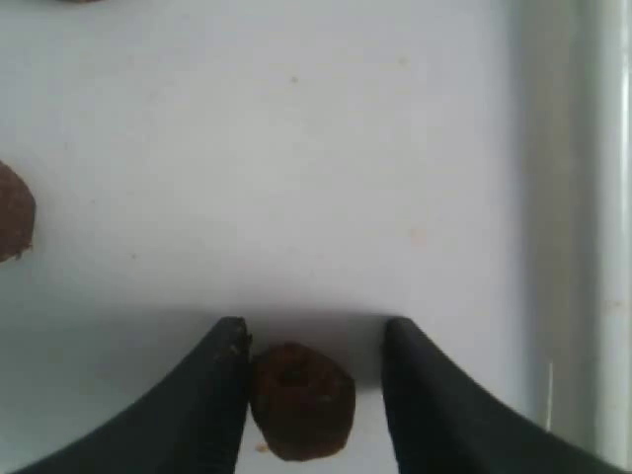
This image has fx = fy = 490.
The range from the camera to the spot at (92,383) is 13.6 cm.
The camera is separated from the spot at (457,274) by 11.5 cm.
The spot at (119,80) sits 11.1 cm from the camera.
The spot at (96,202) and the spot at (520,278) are 10.3 cm apart.
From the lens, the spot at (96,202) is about 12.0 cm away.
